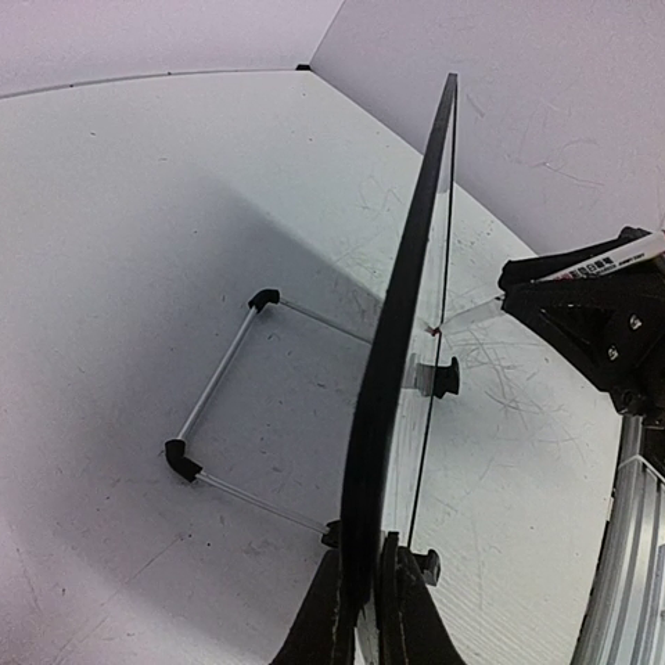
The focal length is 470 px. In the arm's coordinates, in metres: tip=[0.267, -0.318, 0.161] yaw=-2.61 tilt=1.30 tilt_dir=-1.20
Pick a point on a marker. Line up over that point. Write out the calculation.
Marker: at (658, 243)
Where the gripper would land: (219, 636)
Offset right in the picture ≈ 0.116 m
Offset up in the picture ≈ 0.128 m
Picture right, in the arm's axes = (cos(yaw), sin(yaw)) = (cos(-2.61), sin(-2.61)) = (-0.862, -0.507)
Picture up, in the arm's axes = (-sin(yaw), cos(yaw)) = (0.507, -0.862)
Move = offset right × picture right + offset up × picture up = 0.116 × (-0.862, -0.507) + 0.128 × (0.507, -0.862) = (-0.035, -0.169) m
New position = tip + move = (0.267, -0.318) + (-0.035, -0.169) = (0.232, -0.487) m
Length of the move = √((-0.035)² + (-0.169)²) = 0.173 m
Lined up before moving (within 0.02 m)? 0.173 ≥ 0.02, so no
